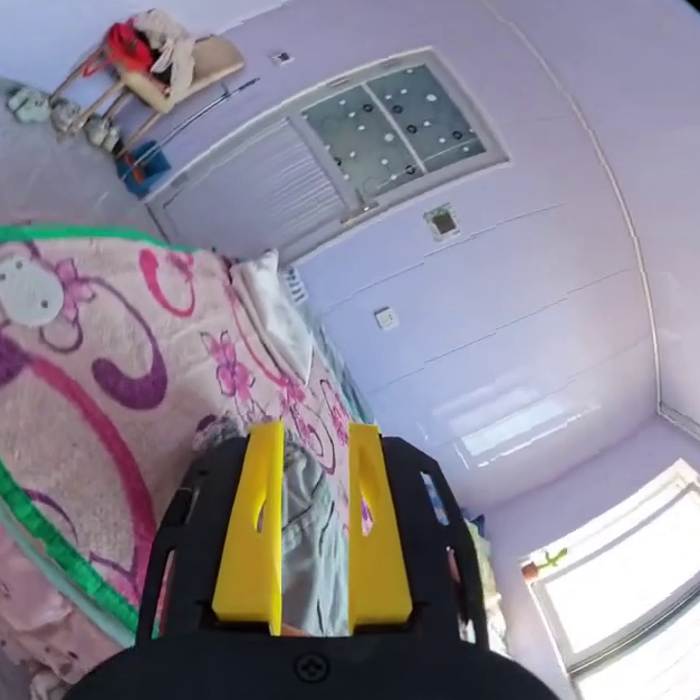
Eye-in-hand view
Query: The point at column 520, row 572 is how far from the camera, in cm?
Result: roughly 200.2 centimetres
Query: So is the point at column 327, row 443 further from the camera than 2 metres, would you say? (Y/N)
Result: N
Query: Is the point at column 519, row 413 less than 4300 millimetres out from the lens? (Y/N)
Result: Y
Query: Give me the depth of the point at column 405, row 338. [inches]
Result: roughly 95.9 inches
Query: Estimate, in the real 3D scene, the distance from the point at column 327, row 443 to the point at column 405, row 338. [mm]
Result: roughly 1550 millimetres
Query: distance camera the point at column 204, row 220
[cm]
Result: roughly 223.7 centimetres
